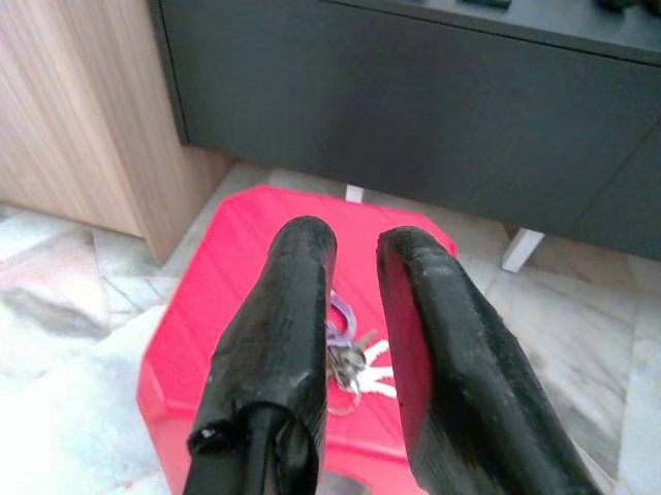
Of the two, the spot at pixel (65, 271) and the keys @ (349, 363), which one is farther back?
The spot at pixel (65, 271) is further.

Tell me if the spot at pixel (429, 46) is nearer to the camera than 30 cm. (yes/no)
no

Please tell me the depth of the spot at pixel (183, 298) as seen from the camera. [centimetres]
Its depth is about 37 cm.

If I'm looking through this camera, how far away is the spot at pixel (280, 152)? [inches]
Close to 33 in.

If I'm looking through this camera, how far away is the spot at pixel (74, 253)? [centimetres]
About 94 cm.

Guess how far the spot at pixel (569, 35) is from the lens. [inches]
It's about 22 in away.

